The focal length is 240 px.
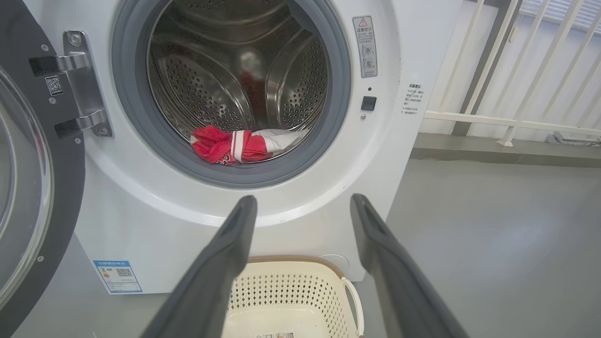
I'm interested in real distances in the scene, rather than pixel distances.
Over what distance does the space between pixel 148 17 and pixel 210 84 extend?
0.387 m

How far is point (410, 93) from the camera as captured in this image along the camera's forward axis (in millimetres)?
377

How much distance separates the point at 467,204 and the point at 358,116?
2.993ft

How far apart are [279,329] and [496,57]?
171.0 cm

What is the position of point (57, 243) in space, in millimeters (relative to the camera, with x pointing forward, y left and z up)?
(297, 314, -97)

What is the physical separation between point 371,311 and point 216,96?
70.5cm

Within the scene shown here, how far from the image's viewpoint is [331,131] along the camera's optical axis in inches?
16.11

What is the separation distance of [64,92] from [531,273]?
3.891 feet

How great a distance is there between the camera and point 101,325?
48.1 cm

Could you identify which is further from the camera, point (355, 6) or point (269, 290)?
point (269, 290)

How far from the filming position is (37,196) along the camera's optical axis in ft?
0.742

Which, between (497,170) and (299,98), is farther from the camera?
(497,170)

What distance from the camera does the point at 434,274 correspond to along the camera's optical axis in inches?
26.95

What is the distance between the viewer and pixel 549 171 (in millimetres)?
1361

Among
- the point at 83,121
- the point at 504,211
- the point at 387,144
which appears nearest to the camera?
the point at 83,121

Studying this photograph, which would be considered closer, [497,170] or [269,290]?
[269,290]

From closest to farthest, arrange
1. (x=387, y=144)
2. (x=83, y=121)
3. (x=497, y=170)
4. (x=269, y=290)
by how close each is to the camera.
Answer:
(x=83, y=121), (x=387, y=144), (x=269, y=290), (x=497, y=170)

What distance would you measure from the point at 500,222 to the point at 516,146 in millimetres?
841

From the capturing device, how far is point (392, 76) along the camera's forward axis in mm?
372

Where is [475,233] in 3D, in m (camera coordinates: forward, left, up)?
(0.859, -0.649, -0.241)

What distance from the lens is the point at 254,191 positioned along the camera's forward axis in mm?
451

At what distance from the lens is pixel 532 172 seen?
134.6 cm

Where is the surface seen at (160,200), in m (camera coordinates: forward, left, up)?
(0.426, 0.249, -0.057)
